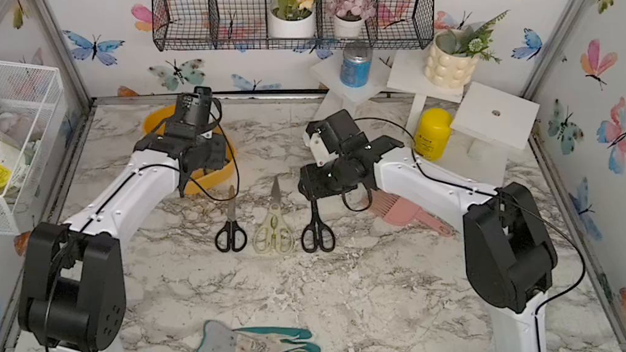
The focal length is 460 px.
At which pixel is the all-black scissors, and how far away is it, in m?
(315, 236), 0.983 m
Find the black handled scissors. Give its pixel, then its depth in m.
(232, 235), 0.983 m
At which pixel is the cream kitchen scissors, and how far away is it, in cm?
(274, 232), 98.3 cm
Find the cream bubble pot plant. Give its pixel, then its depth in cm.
(450, 64), 89.1 cm
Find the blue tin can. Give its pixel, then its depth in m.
(357, 60), 0.985 m
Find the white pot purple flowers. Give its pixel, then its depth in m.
(351, 4), 0.898 m
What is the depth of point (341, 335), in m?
0.86
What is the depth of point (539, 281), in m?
0.56
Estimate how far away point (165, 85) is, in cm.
125.6
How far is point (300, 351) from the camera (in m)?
0.83
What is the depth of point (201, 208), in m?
1.03
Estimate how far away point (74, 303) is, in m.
0.49
